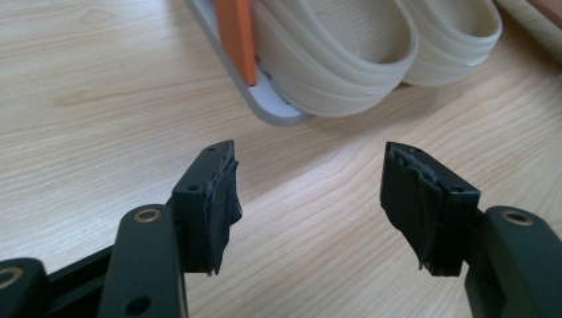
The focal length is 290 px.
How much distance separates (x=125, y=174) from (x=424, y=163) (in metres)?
0.146

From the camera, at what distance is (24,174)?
0.467 ft

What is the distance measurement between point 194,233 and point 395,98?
0.711 feet

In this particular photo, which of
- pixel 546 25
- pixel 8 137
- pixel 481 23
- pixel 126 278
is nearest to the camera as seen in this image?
pixel 126 278

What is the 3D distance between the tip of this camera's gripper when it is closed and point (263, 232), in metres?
0.066

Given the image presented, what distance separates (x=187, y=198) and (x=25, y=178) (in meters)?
0.125

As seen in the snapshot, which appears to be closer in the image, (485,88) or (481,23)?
(481,23)

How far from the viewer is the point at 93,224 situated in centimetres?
14.3

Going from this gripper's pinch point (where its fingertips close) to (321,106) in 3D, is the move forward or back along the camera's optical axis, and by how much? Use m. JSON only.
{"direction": "forward", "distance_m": 0.064}

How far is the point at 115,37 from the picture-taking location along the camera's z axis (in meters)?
0.187

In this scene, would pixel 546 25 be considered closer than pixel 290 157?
No

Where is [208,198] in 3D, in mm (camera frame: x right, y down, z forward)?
(-19, 10, 74)

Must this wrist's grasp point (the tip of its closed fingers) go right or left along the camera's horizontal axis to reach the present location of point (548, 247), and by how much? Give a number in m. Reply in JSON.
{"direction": "right", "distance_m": 0.044}

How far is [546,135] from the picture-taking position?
0.284 meters

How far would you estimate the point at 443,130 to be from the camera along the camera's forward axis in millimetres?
244

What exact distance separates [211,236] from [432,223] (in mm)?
59

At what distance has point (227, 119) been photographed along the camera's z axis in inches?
7.38

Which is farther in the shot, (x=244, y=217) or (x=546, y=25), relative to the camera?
(x=546, y=25)

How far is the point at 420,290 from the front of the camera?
18.1 centimetres

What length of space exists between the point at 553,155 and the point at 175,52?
350mm

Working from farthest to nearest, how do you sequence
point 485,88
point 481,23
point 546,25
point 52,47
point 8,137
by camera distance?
point 546,25 → point 485,88 → point 481,23 → point 52,47 → point 8,137

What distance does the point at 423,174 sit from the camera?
0.082 m

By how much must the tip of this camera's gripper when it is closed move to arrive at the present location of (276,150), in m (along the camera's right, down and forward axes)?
(-0.013, -0.013, 0.076)

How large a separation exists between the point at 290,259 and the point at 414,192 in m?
0.099

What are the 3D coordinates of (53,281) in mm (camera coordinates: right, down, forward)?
(-46, 25, 58)

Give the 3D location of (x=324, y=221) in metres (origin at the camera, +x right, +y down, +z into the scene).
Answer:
(0.027, 0.039, 0.180)

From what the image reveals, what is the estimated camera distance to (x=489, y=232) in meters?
0.065
